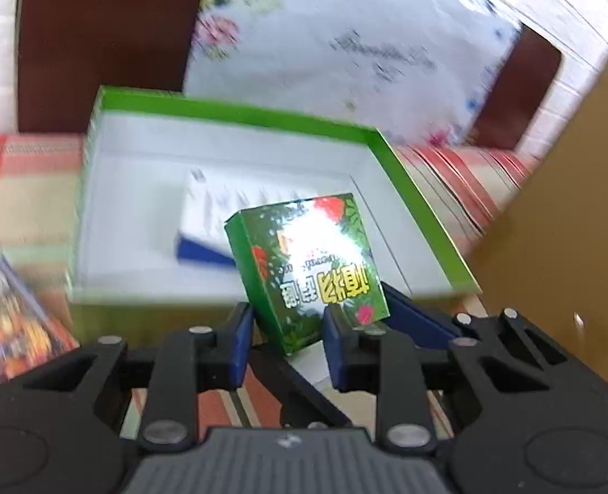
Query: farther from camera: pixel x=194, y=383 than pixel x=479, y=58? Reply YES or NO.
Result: NO.
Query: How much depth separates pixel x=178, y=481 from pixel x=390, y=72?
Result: 16.6 inches.
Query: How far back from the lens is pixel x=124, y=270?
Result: 10.8 inches.
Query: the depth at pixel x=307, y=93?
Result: 17.6 inches.
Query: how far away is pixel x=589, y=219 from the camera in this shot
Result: 11.0 inches.
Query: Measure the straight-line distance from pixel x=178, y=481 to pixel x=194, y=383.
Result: 1.1 inches.
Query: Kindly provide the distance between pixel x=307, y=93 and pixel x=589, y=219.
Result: 12.7 inches.
